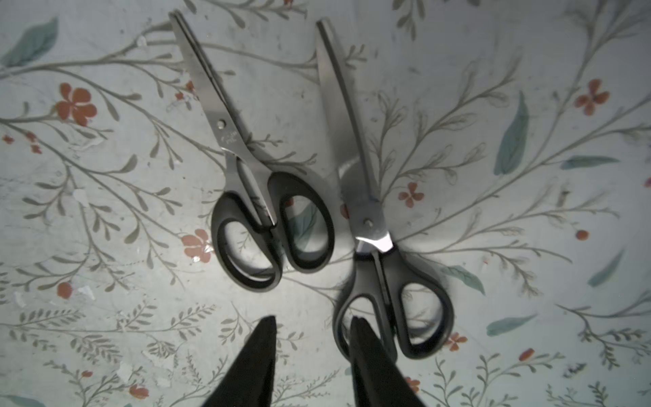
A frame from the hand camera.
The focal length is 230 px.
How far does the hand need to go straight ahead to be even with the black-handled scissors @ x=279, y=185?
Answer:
Approximately 34 mm.
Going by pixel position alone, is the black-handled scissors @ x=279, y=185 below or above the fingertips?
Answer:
Above.
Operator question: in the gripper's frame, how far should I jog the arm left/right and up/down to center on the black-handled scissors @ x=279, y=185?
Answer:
Left: 18 mm, up: 46 mm.
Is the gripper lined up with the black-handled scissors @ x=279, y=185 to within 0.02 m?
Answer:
No
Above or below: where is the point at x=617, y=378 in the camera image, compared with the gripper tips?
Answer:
Below.
